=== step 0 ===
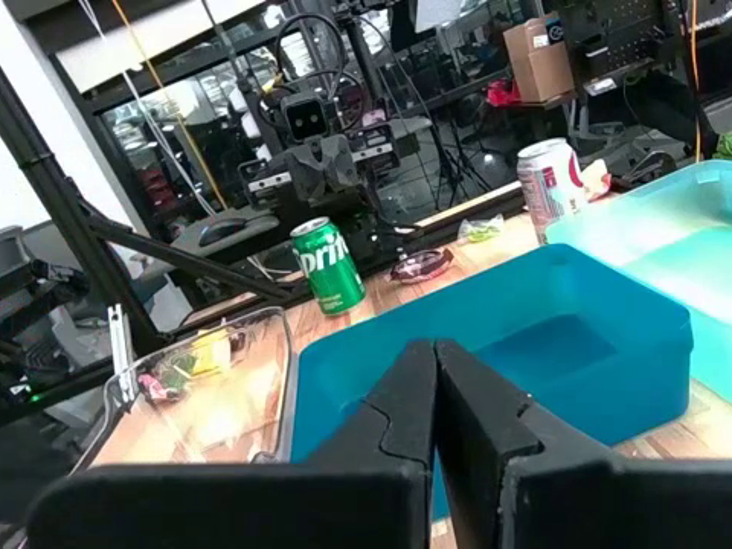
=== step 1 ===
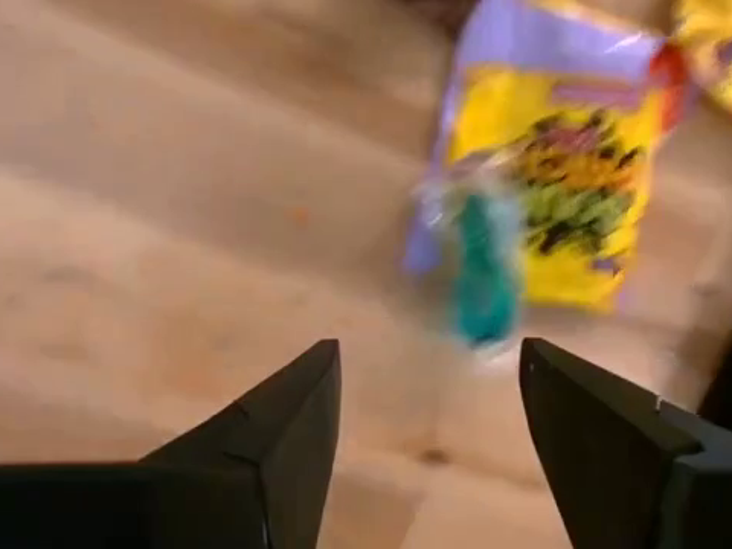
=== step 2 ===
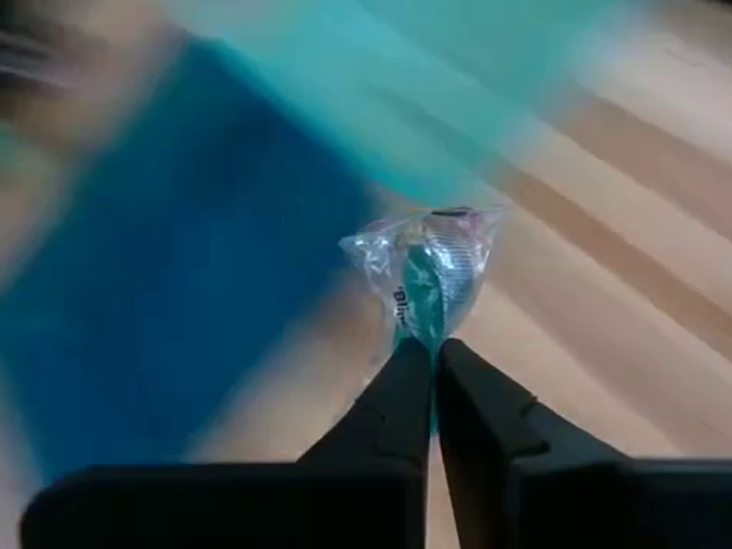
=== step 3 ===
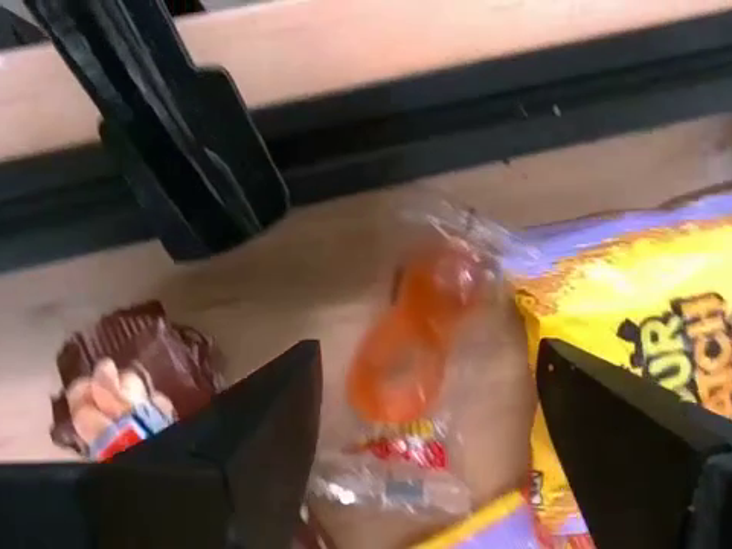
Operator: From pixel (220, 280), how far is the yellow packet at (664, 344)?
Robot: The distance separating pixel (220, 280) and the yellow packet at (664, 344) is roughly 0.11m.
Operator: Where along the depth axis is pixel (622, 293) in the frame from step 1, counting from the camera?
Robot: From the lens, pixel (622, 293) in the frame from step 1 is about 0.16m away.
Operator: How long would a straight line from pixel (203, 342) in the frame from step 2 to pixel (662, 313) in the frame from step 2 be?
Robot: From pixel (203, 342) in the frame from step 2 to pixel (662, 313) in the frame from step 2 it is 0.29m.
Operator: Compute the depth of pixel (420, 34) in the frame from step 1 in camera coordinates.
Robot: From the lens, pixel (420, 34) in the frame from step 1 is about 0.14m away.
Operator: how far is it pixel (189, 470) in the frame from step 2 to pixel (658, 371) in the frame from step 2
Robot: Measured in 3D, the distance from pixel (189, 470) in the frame from step 2 to pixel (658, 371) in the frame from step 2 is 0.24m.
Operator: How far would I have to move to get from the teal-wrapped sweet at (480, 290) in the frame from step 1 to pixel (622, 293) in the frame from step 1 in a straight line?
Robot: The distance separating the teal-wrapped sweet at (480, 290) in the frame from step 1 and pixel (622, 293) in the frame from step 1 is roughly 0.05m.
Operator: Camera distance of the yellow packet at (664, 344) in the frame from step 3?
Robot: The yellow packet at (664, 344) in the frame from step 3 sits 0.11m from the camera.
